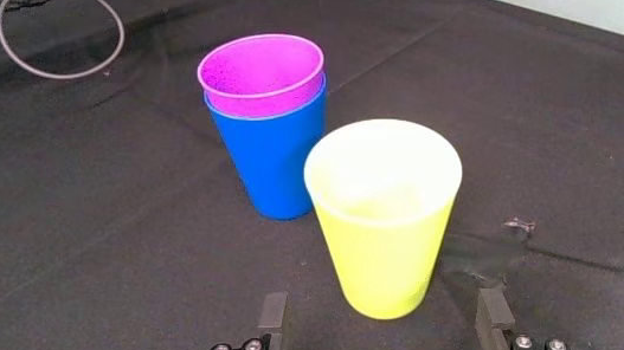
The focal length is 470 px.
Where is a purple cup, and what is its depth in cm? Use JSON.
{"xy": [261, 75], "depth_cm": 26.9}
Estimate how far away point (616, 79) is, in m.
0.381
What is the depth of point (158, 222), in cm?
28.5
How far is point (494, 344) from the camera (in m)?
0.156
